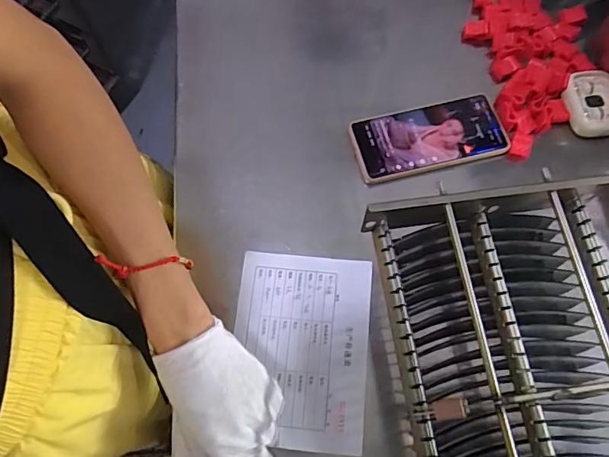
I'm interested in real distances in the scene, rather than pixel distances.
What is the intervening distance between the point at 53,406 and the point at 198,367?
98mm

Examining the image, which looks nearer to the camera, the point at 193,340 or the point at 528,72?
the point at 193,340

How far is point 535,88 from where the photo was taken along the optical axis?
0.536m

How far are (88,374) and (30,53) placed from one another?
0.218m

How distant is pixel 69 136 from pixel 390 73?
3.811ft

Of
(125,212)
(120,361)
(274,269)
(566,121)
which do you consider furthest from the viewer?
(566,121)

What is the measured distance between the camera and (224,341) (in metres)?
0.371

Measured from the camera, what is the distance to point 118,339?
372mm

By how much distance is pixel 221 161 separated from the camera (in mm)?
1332

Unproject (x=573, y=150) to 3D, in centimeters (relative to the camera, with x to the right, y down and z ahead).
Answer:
(31.0, -9.0, 55.1)

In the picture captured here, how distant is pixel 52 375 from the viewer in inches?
12.58

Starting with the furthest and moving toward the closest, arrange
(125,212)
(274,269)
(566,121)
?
(566,121), (274,269), (125,212)

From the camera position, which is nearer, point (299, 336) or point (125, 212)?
point (125, 212)

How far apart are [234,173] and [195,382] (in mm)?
1041

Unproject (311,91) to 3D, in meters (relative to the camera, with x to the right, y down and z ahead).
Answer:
(0.022, -0.440, 1.530)

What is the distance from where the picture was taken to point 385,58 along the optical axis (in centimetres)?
130.4

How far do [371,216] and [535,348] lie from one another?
17.3 centimetres

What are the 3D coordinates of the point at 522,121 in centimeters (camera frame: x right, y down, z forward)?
(23.9, -11.8, 52.4)

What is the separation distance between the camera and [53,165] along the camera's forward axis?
32.9cm

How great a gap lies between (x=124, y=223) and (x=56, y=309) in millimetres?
73

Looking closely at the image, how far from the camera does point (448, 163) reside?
505 mm

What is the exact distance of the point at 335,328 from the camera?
0.450m

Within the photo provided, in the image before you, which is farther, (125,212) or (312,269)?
(312,269)
